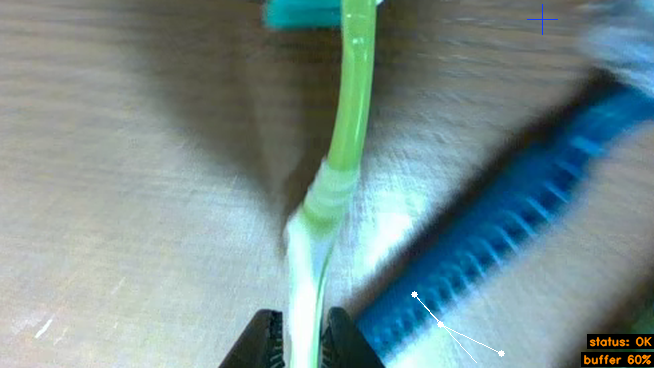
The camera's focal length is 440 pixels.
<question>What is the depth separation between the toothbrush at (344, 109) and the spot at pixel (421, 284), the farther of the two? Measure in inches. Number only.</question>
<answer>0.9</answer>
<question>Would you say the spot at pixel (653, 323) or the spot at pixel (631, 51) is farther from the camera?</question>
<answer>spot at pixel (653, 323)</answer>
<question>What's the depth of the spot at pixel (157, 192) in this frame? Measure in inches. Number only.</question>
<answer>4.1</answer>
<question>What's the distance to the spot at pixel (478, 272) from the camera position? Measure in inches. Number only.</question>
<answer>4.2</answer>
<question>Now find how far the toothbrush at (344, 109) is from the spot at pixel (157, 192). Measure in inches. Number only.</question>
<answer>2.0</answer>
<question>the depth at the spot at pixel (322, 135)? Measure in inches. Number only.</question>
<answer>3.7</answer>
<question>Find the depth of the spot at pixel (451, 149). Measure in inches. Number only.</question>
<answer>3.8</answer>
